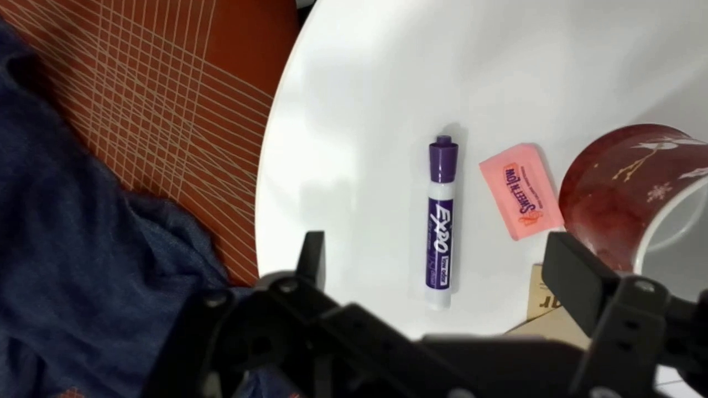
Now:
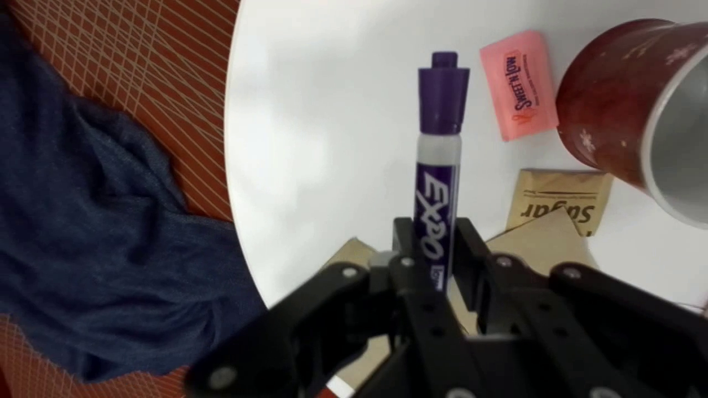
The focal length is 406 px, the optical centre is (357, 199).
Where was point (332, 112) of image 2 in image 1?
[349, 227]
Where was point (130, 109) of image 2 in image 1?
[174, 195]
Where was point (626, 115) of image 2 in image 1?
[618, 241]
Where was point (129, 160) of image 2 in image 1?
[175, 243]
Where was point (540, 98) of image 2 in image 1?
[542, 201]
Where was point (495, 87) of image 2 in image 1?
[498, 194]
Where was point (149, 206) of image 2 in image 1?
[195, 283]
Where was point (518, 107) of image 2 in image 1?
[522, 211]
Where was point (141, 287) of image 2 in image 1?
hidden
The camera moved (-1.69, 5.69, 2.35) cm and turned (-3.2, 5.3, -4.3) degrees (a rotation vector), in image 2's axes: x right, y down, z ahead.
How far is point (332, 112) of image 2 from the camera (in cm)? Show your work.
In image 1: (349, 227)
Lens distortion: small
Corrected for the turn = (349, 227) rotated by (3.2, -5.3, 4.3) degrees = (310, 202)
Shift in y = 202 - 112 = 90 px
Pixels from centre = 202 - 199 = 3 px
Depth = (focal length × move down - pixels from centre × move ahead) / shift = (406 × 5.69 - 3 × 2.35) / 90 = (2310.14 - 7.05) / 90 = 2303.09 / 90 = 25.6 cm
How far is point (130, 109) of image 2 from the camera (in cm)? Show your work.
In image 1: (174, 195)
Lens distortion: small
Corrected for the turn = (174, 195) rotated by (3.2, -5.3, 4.3) degrees = (128, 156)
Shift in y = 156 - 109 = 47 px
Pixels from centre = 156 - 199 = -43 px
Depth = (focal length × move down - pixels from centre × move ahead) / shift = (406 × 5.69 - (-43) × 2.35) / 47 = (2310.14 - (-101.05)) / 47 = 2411.19 / 47 = 51.3 cm
